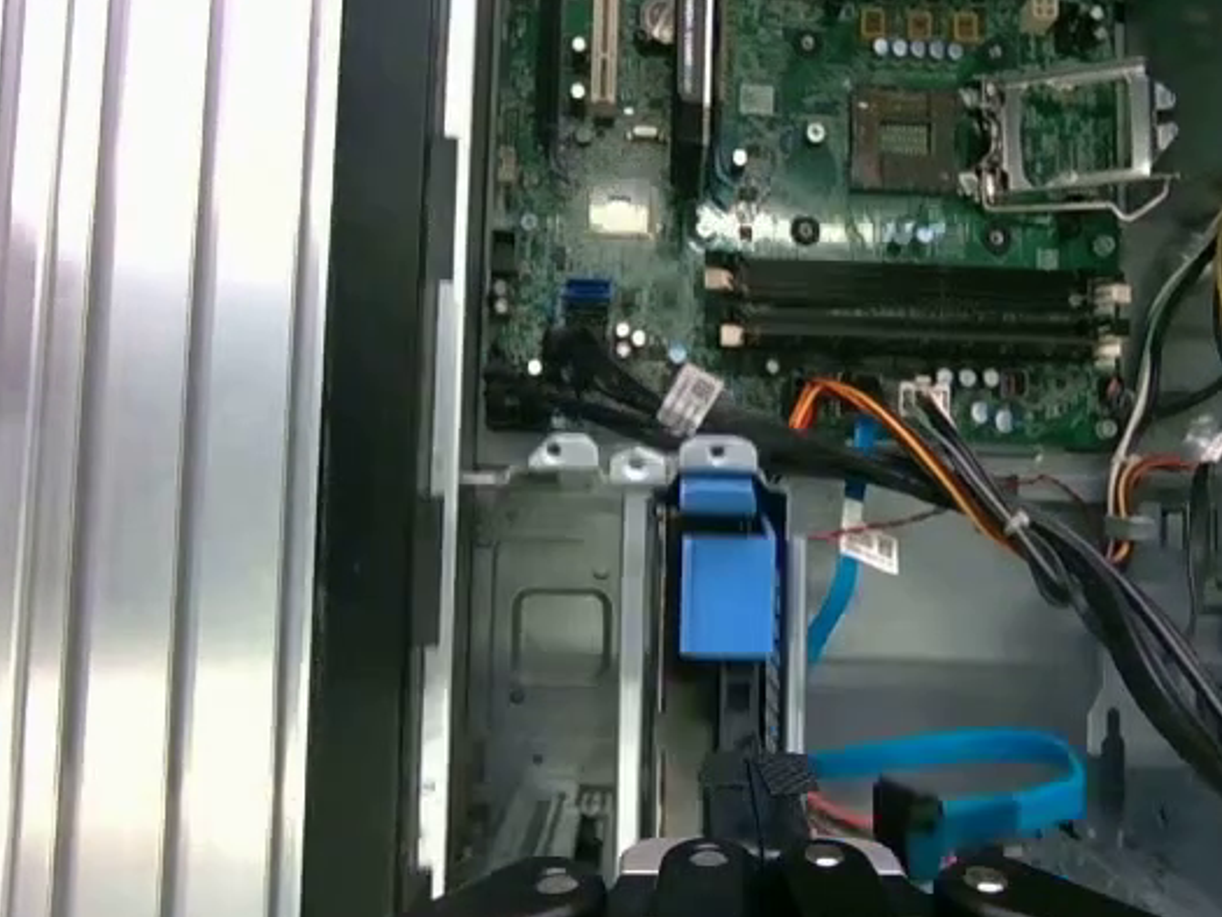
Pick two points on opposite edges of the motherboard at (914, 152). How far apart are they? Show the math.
Actual size ≈ 24.6 cm
Endpoints: (493, 133), (1151, 163)
Size in the image = √((1151 − 493)² + (163 − 133)²) = 659 px
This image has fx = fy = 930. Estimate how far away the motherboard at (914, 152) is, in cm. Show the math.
Depth = focal length × actual size ÷ size in the image = 930 × 24.6 ÷ 659 = 34.7 cm
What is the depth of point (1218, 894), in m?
0.295
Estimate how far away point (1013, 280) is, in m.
0.351
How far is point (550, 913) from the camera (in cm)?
10.2
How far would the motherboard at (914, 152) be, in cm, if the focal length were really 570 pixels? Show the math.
Depth = focal length × actual size ÷ size in the image = 570 × 24.6 ÷ 659 = 21.3 cm
